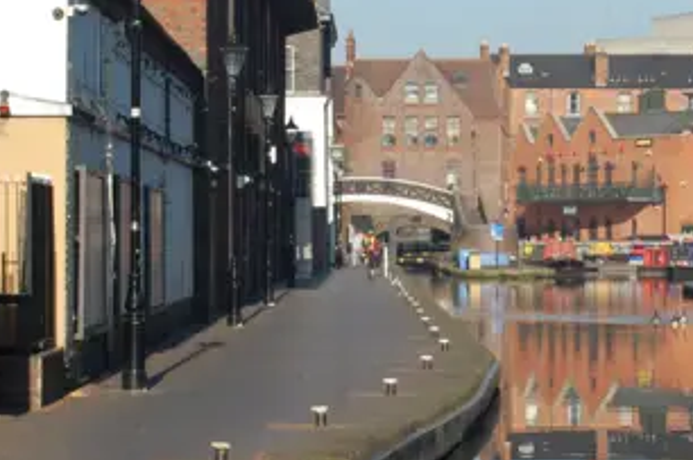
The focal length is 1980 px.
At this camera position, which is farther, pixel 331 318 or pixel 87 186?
pixel 331 318

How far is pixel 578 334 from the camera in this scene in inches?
1785

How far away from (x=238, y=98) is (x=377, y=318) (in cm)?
770

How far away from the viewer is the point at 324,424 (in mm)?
18523

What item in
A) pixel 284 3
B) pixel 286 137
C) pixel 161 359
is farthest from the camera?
pixel 286 137

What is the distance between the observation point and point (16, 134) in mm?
23723

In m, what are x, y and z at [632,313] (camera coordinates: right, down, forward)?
(8.35, 2.45, 57.48)

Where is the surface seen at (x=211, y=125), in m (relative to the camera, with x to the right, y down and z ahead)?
(-2.92, -2.26, 43.00)

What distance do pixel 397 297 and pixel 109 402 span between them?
34.6m

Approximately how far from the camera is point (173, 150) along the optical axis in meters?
35.5

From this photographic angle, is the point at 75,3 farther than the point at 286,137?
No

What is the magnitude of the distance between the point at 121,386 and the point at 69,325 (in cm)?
102

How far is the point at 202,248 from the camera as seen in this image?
41.5 m

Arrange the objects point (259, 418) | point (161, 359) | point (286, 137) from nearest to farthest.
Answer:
point (259, 418)
point (161, 359)
point (286, 137)

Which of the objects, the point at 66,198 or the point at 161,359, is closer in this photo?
the point at 66,198

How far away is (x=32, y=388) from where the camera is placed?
20.5 metres

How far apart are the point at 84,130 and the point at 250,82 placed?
2798 cm

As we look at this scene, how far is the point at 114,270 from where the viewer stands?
27051 mm

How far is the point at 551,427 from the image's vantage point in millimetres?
23353

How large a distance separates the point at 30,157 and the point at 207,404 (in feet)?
14.0

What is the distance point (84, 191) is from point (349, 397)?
483 centimetres

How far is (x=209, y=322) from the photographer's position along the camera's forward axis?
40869 mm

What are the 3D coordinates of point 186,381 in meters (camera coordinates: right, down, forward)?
(-1.97, 1.87, 24.52)
